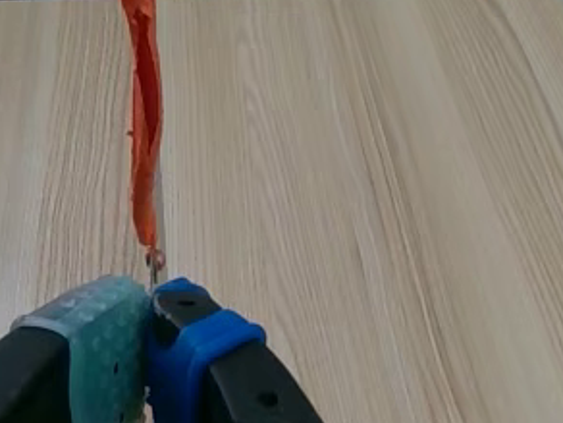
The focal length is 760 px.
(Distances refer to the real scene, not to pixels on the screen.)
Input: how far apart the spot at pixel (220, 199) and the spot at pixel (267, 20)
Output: Looks like 22cm.
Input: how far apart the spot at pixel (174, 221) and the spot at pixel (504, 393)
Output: Looks like 25cm.
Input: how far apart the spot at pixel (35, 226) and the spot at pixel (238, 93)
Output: Looks like 20cm.
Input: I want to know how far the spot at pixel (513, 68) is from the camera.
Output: 68cm from the camera.
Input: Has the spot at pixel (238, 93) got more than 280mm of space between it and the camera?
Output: Yes
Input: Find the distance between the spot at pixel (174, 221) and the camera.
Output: Approximately 53cm.
